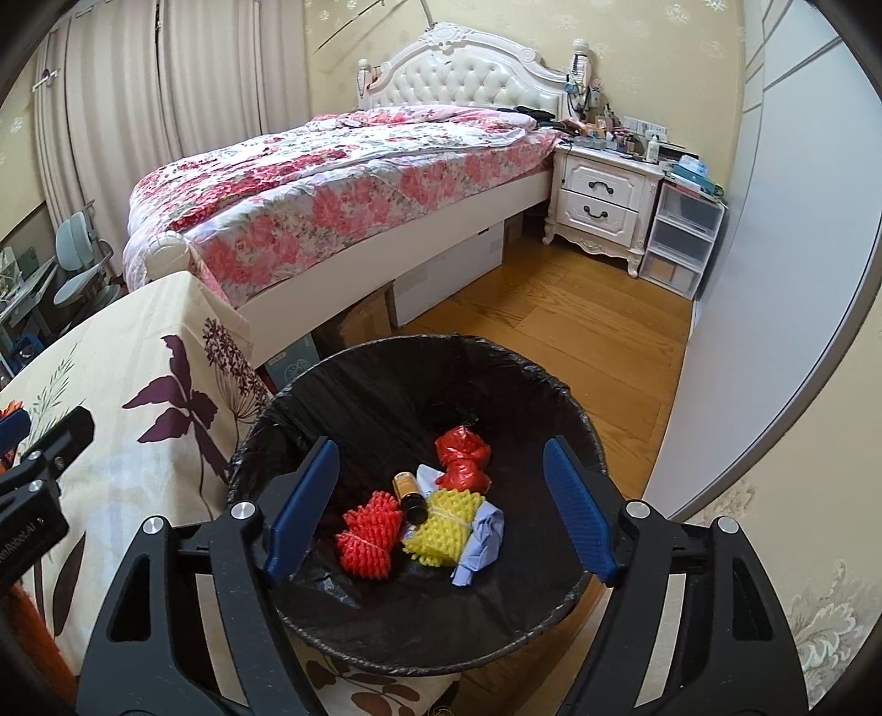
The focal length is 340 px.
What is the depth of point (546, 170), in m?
1.436
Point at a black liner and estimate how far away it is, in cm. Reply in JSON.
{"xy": [530, 369], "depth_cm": 28.4}
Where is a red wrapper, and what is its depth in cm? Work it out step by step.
Location: (462, 452)
Edges: (438, 459), (488, 460)
Span in pixels = √((488 - 438)² + (460 - 459)²) = 50 px
Actual span ≈ 5.0 cm
Depth = focal length × actual span / span in pixels = 340 × 5.0 / 50 = 34.0 cm
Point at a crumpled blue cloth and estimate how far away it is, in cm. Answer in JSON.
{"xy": [481, 543], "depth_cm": 24.2}
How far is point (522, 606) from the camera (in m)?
0.171
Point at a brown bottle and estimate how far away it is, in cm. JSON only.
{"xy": [411, 496], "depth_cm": 27.9}
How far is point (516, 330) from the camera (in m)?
1.225
